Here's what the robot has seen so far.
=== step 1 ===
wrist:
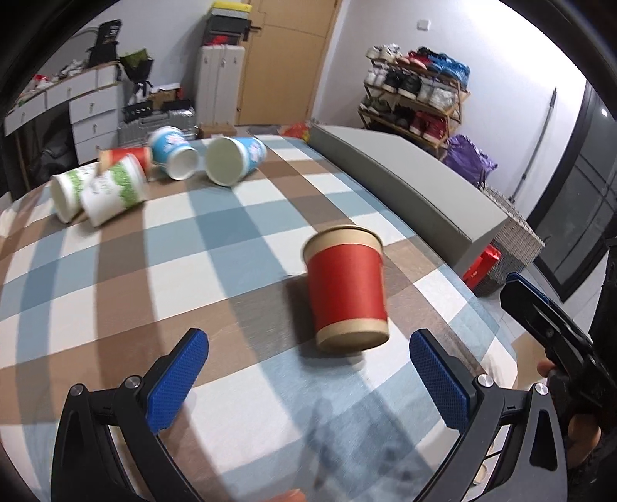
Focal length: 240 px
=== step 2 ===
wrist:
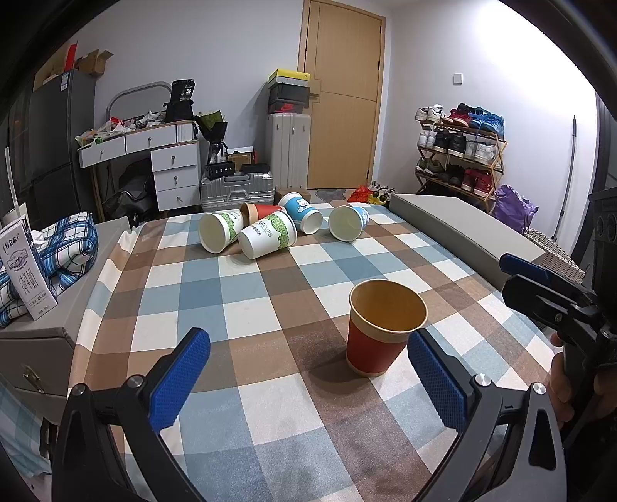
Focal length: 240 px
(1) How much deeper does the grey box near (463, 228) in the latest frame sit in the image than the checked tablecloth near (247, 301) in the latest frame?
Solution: 16.5 centimetres
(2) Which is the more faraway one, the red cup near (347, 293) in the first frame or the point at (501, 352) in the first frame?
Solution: the point at (501, 352) in the first frame
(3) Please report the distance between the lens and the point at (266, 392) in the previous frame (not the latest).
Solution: 14.3 centimetres
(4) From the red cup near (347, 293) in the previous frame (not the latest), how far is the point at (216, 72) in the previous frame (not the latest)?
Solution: 154.7 centimetres
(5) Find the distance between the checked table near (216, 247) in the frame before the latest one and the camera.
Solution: 22.3 centimetres
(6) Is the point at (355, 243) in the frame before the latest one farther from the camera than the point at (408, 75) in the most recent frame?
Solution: no
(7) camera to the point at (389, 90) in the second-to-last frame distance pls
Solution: 103.8 centimetres
